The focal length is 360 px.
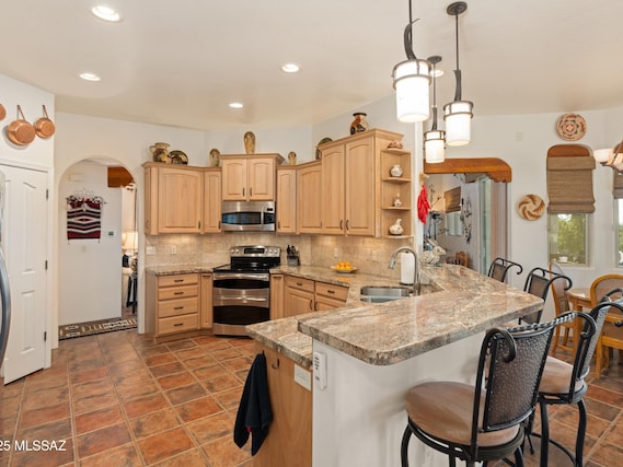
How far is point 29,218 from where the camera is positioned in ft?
12.0

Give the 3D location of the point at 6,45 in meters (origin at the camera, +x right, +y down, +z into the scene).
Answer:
(-2.36, -1.46, 2.87)

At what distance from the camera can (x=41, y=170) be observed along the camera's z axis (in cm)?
378

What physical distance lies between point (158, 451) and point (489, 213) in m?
5.03

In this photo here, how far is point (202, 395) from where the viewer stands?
314cm

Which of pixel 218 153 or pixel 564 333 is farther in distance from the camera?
pixel 218 153

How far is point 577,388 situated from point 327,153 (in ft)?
10.8

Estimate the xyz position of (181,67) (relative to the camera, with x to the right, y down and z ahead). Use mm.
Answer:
(-1153, -1478, 3245)

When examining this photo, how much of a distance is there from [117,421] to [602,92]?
5.46m

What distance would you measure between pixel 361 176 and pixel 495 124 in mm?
2165

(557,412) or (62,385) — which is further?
(62,385)

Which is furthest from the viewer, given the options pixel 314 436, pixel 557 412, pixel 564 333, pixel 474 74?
pixel 564 333

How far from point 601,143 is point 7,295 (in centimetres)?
586

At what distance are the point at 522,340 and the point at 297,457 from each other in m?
1.03

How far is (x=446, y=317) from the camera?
4.86 feet

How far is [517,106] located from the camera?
4237 millimetres

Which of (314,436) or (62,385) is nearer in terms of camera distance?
(314,436)

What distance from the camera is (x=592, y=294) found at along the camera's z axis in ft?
10.6

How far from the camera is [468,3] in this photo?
2244 mm

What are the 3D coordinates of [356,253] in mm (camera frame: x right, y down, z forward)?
(559, 243, 4459)

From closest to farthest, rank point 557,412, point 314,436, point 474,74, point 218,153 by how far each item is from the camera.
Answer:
point 314,436 < point 557,412 < point 474,74 < point 218,153

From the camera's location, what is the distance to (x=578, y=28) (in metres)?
2.52

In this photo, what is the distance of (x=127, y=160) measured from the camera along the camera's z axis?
491 centimetres
